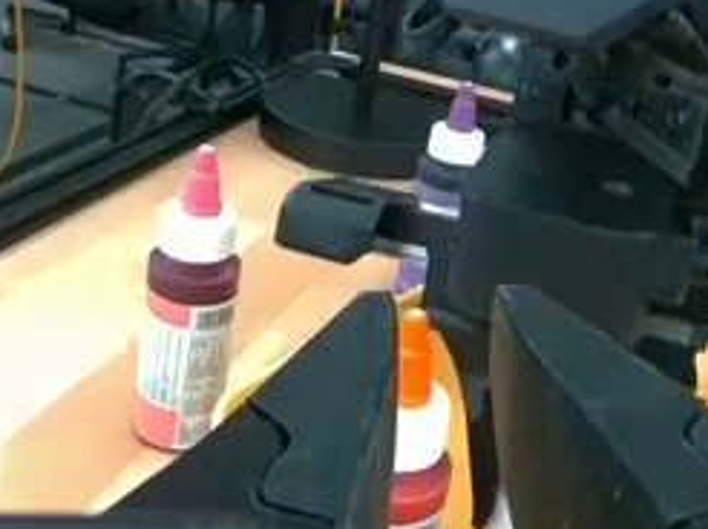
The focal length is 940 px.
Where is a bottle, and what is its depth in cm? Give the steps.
Pixel: (194, 263)
Opposite edges: (147, 293), (235, 304)
Apparent size = sqrt((235 - 147)^2 + (304 - 293)^2) = 89 px
Actual size: about 3.3 cm
Depth = focal length * actual size / apparent size = 940 * 3.3 / 89 = 34.9 cm
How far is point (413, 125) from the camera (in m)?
0.724
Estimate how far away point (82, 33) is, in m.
3.790
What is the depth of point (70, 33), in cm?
378.7
